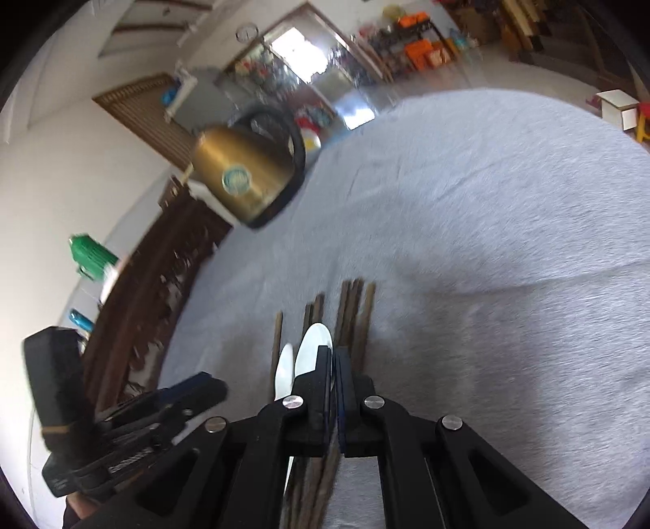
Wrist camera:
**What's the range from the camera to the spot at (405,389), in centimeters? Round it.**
~13 centimeters

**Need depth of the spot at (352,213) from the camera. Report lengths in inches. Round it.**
~10 inches

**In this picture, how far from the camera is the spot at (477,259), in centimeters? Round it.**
~14 centimeters

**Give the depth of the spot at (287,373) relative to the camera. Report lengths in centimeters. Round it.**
~19 centimeters

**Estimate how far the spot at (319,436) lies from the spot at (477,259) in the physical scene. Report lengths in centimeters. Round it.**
~14 centimeters

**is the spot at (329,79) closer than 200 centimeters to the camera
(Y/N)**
N

